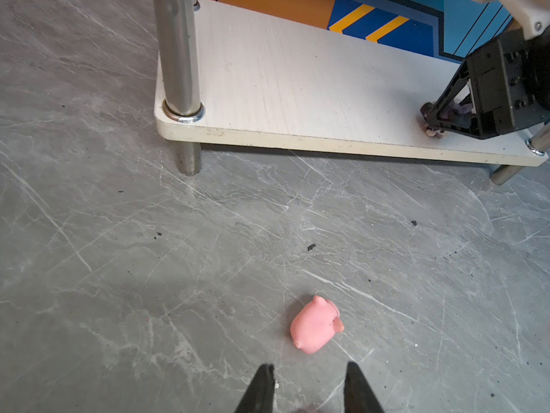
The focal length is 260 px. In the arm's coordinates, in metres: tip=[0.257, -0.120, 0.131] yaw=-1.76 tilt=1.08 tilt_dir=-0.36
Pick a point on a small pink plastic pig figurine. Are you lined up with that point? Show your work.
Small pink plastic pig figurine: at (316, 322)
Where the gripper would land if it went straight down: (253, 397)
Error right in the image ≈ 0.039 m
Error up in the image ≈ 0.045 m
Image right, in the arm's axes = (cos(yaw), sin(yaw)) = (cos(-1.76), sin(-1.76)) = (-0.188, -0.982)
Image up, in the arm's axes = (-sin(yaw), cos(yaw)) = (0.982, -0.188)
Move = error right × image right + error up × image up = 0.039 × (-0.188, -0.982) + 0.045 × (0.982, -0.188) = (0.037, -0.047) m
Target = tip + move = (0.257, -0.120) + (0.037, -0.047) = (0.294, -0.167) m
Length of the move = √(0.037² + (-0.047)²) = 0.060 m
Lined up (within 0.02 m)? 0.060 ≥ 0.02, so no
